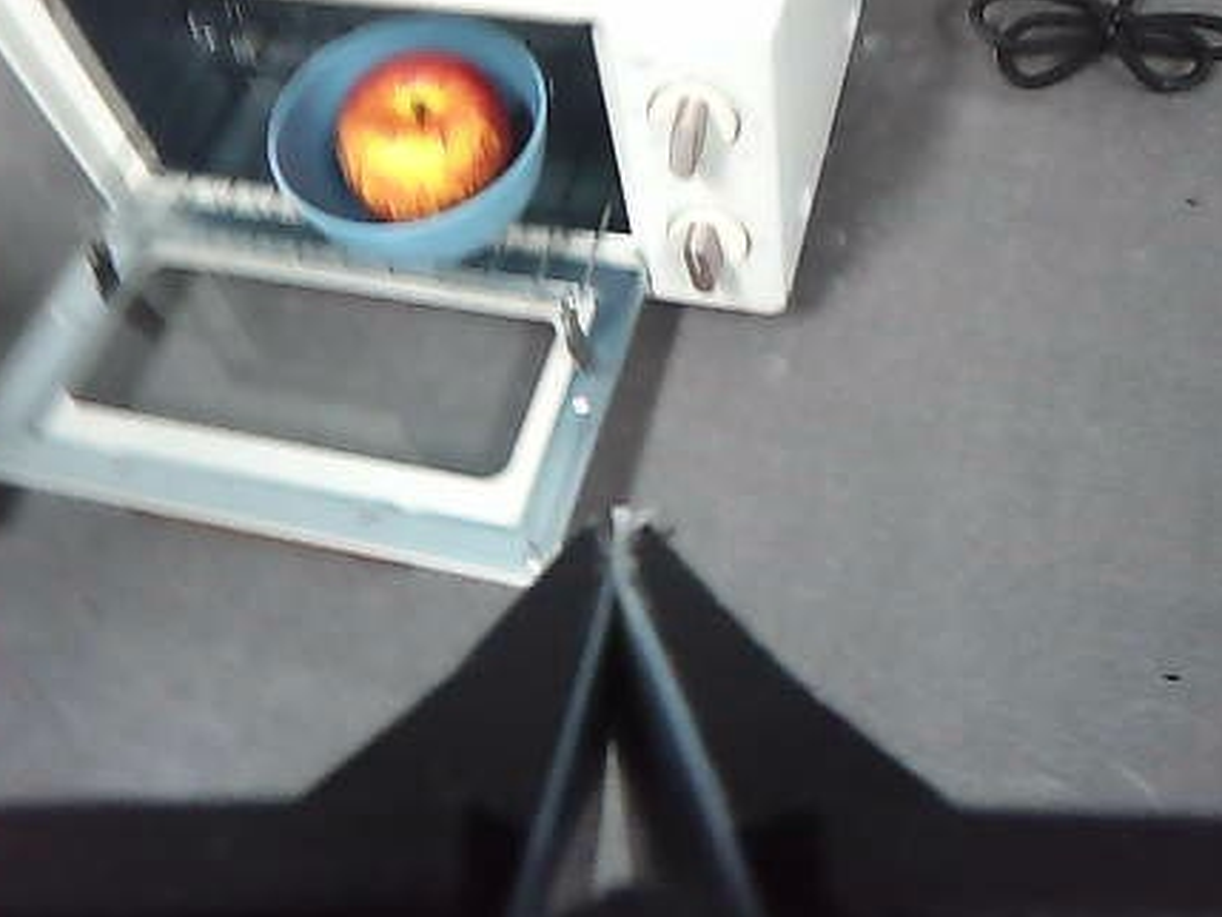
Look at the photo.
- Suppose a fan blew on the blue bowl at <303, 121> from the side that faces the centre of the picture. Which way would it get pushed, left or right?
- Left.
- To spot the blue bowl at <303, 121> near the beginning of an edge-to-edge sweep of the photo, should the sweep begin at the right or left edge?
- Left.
